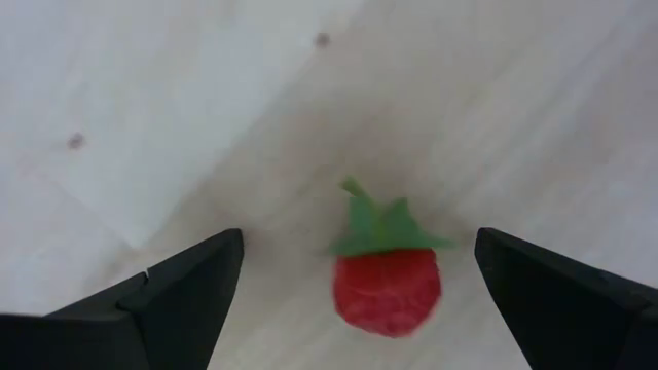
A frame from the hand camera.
Relative to the jaws, the side-to-side position of the small red strawberry @ (388, 286) is 0.4 centimeters to the right.
Seen from the camera, the small red strawberry @ (388, 286) lies at a depth of 8.5 centimeters.
